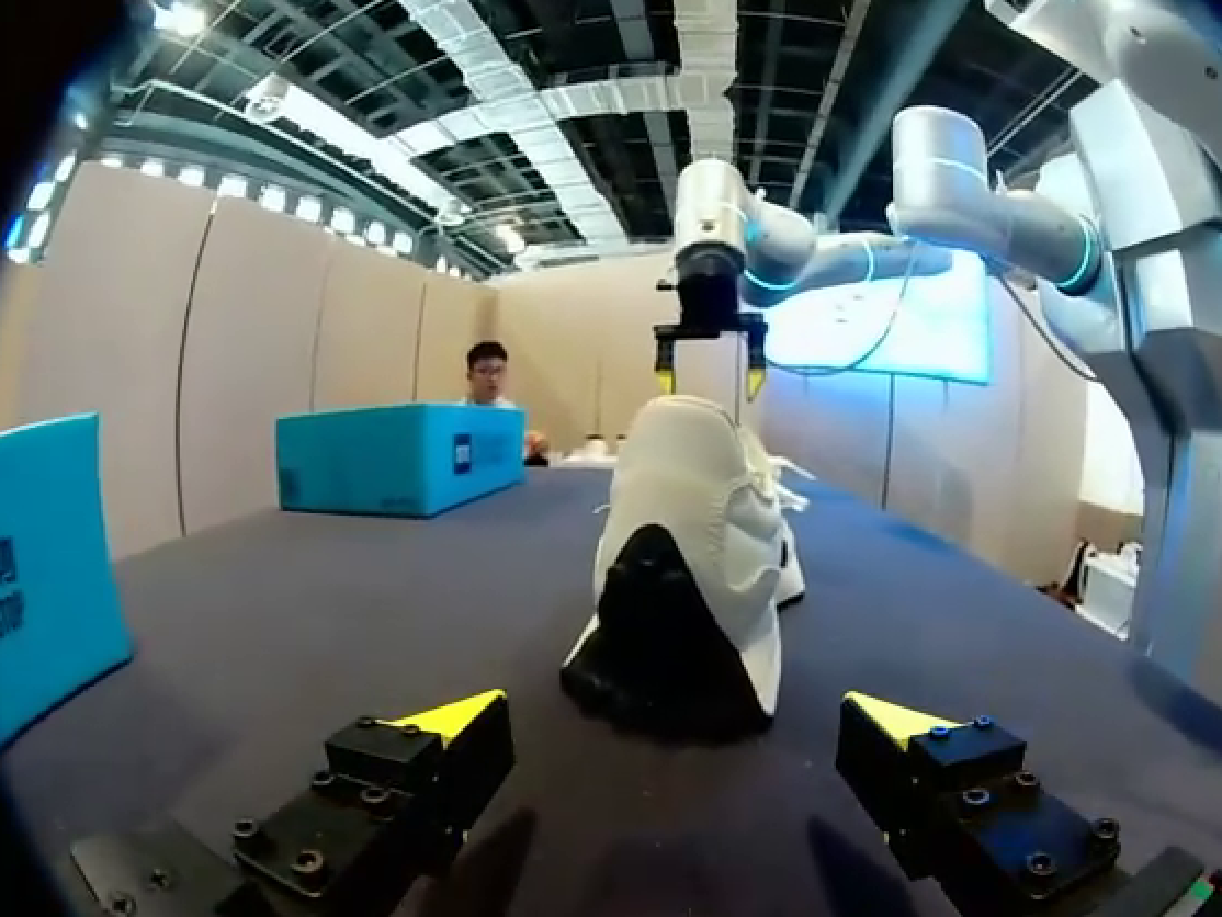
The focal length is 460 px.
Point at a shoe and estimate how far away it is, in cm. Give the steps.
Position in the image: (674, 657)
Edge pixels: (598, 547), (775, 593)
Size in pixels = √((775 − 598)² + (593 − 547)²) = 183 px
Physical size ≈ 6.9 cm
Depth = focal length × physical size / size in pixels = 460 × 6.9 / 183 = 17.3 cm
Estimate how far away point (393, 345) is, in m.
2.145
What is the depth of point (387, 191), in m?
3.846
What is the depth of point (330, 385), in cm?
174.6
